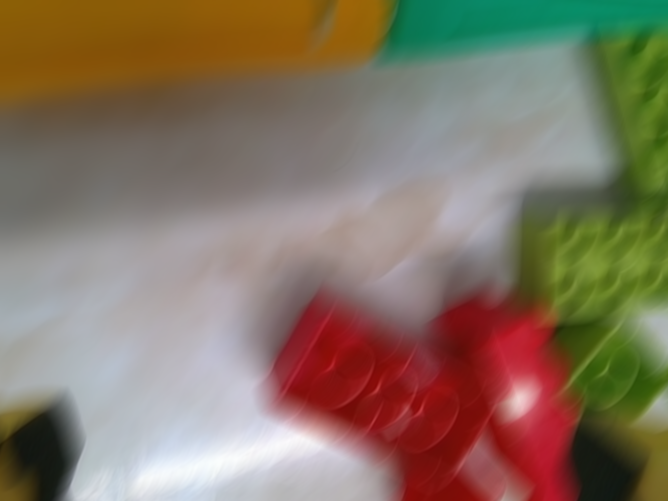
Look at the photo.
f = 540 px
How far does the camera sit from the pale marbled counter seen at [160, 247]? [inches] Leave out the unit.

6.3

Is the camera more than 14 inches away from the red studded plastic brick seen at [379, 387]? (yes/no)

No

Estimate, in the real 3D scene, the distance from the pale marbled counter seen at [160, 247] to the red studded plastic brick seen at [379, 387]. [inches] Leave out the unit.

3.1

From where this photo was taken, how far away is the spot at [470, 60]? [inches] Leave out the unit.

6.9

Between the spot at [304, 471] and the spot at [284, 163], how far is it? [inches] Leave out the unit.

4.0

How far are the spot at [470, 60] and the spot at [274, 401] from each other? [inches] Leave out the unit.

4.9

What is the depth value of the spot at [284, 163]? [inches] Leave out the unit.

6.5

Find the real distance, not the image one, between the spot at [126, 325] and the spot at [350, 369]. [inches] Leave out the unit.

2.7

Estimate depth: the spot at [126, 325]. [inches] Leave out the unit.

6.3

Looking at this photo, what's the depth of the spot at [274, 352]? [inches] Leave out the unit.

6.8

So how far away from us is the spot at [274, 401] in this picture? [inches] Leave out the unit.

6.0

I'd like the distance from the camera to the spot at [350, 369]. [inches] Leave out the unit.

6.3

